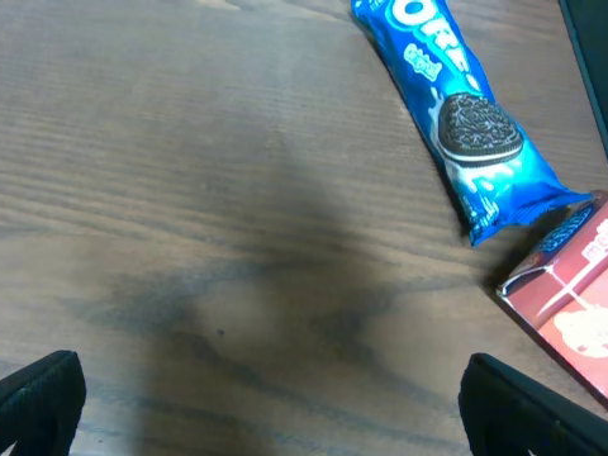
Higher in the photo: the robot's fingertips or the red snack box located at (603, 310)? the red snack box located at (603, 310)
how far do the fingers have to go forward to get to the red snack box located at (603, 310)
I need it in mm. 69 millimeters
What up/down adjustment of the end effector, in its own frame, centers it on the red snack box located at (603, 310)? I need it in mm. down: 35 millimeters
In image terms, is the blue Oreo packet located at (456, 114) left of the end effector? no
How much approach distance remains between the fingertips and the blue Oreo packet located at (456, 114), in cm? 14.4 centimeters
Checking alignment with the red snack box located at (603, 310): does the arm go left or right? right
